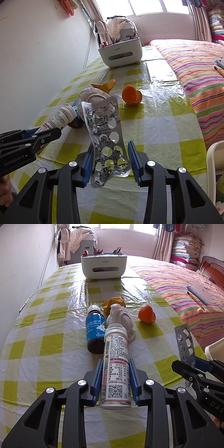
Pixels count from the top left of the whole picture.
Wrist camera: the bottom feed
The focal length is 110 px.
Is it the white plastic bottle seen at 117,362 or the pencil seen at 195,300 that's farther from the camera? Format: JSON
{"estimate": "pencil"}
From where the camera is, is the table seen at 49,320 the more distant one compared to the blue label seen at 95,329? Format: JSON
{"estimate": true}
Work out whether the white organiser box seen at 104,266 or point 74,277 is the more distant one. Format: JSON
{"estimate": "point 74,277"}
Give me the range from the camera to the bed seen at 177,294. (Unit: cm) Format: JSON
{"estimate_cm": 38.5}
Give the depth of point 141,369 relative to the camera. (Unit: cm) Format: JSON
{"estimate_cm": 17.7}
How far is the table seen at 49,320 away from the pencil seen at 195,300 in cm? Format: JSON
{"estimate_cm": 59.0}
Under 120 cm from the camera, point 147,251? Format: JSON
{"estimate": false}
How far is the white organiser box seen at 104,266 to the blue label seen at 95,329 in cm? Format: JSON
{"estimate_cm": 33.6}
